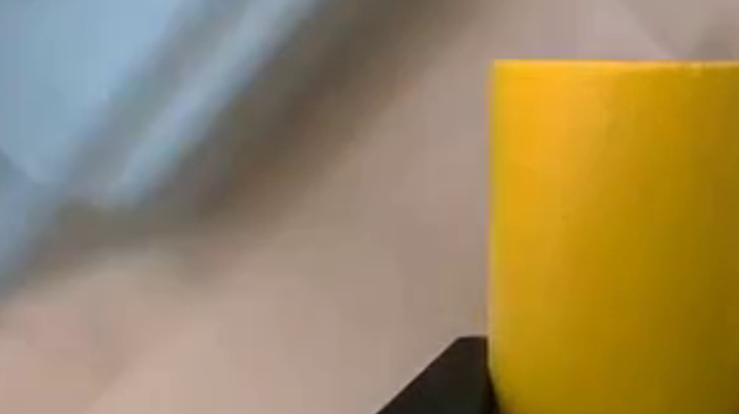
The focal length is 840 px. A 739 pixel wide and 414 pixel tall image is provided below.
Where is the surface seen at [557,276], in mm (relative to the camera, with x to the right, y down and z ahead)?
(18, 7, 79)

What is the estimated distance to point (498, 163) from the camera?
0.09 m

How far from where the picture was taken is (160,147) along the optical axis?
20.6cm

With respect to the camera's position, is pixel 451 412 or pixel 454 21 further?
pixel 454 21

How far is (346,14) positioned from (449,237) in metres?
0.06

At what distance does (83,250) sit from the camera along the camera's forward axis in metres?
0.21

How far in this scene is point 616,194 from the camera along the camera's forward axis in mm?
75

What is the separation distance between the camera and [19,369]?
0.22 meters

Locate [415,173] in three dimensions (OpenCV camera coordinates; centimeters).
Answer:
(1.1, -0.8, 19.1)

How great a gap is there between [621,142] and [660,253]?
0.01 metres

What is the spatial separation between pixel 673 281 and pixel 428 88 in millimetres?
120

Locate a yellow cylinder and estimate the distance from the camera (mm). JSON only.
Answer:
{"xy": [624, 338], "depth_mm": 76}

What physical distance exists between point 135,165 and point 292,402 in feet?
0.22

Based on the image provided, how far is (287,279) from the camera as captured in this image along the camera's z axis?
7.90 inches

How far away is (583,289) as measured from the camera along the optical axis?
0.08m

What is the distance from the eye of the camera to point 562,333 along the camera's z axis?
79 mm

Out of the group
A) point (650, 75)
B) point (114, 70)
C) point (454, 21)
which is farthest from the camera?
point (114, 70)
